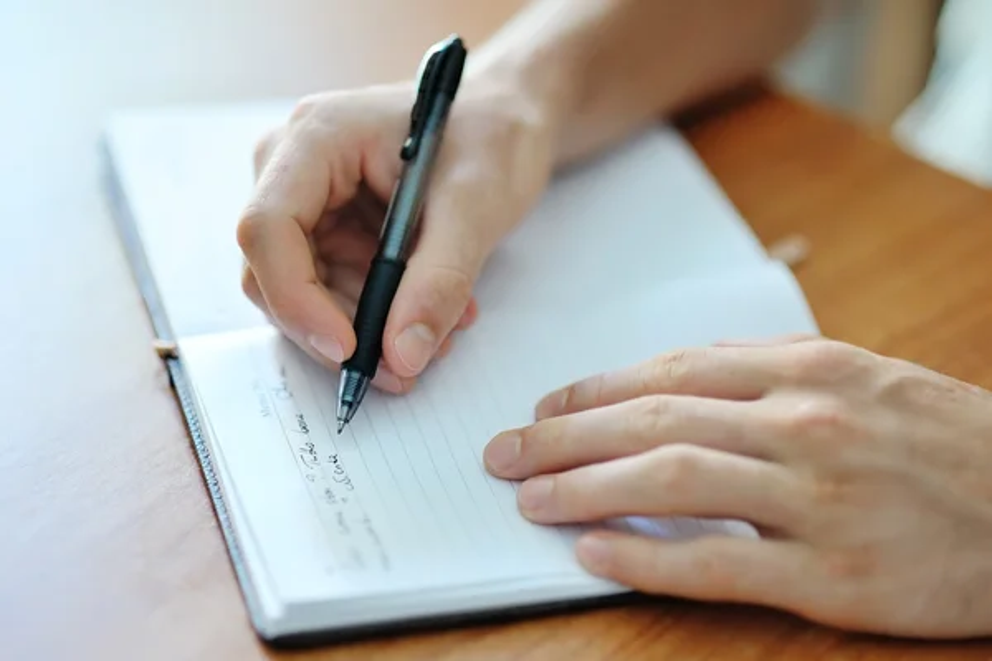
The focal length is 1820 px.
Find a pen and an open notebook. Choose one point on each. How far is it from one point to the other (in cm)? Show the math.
Pen: at (400, 220), depth ≈ 58.0 cm
Open notebook: at (424, 442), depth ≈ 54.4 cm
Gap in the image plane ≈ 6.9 cm
Depth gap = 58.0 - 54.4 = 3.6 cm
Straight-line distance = √(gap in the image plane² + depth gap²) = √(6.9² + 3.6²) = 7.8 cm
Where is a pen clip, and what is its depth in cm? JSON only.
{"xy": [429, 90], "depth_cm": 60.6}
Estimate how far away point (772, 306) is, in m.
0.607
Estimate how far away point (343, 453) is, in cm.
53.7
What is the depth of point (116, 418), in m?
0.559
